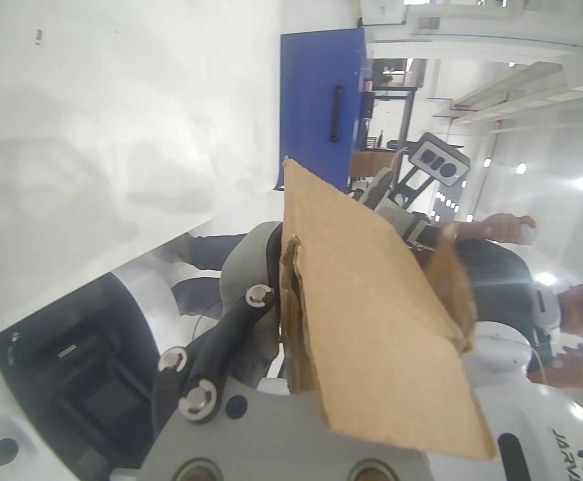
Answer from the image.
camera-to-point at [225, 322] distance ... 7.9 cm.
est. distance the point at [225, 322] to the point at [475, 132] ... 799.7 cm.
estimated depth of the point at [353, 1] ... 385.1 cm.
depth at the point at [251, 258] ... 10.8 cm.
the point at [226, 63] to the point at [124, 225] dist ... 31.2 cm.
